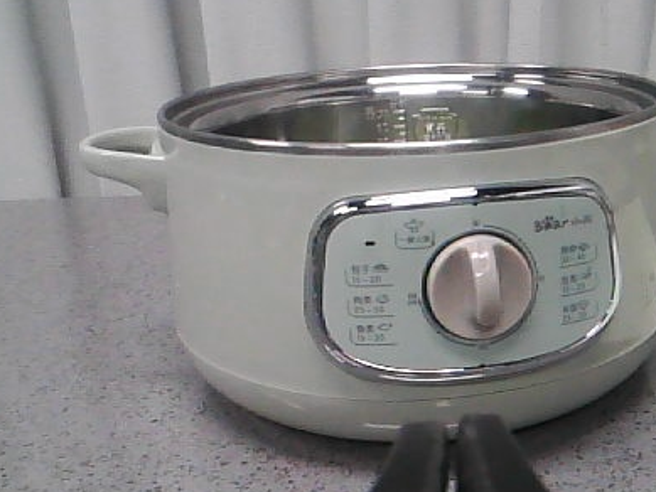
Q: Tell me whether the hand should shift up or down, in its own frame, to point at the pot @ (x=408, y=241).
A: down
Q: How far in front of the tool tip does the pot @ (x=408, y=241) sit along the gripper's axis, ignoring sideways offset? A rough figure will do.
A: 18 cm
